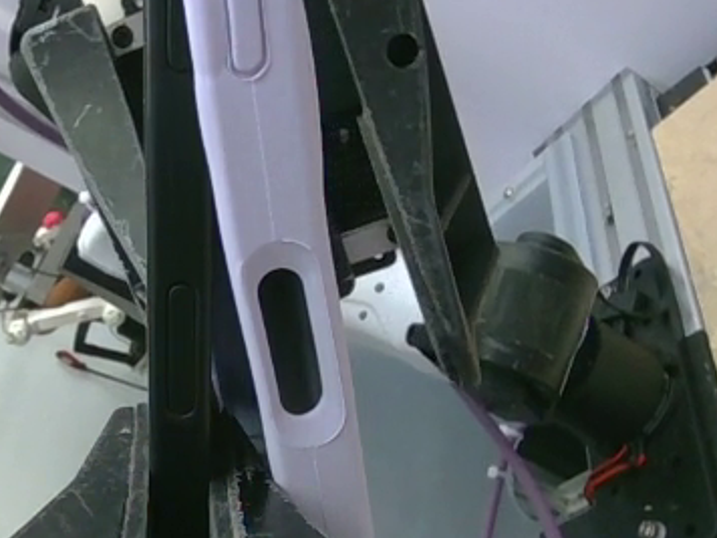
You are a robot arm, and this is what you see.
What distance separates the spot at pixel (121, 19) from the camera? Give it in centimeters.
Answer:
around 21.8 cm
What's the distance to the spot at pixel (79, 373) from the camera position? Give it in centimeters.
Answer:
around 303.4 cm
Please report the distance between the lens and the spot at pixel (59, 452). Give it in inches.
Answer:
around 110.3 in
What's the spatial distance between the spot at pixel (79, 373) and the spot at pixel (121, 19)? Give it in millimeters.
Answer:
around 3004 mm
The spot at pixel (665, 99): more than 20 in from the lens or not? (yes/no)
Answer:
yes
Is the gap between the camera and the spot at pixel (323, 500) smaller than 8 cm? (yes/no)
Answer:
no
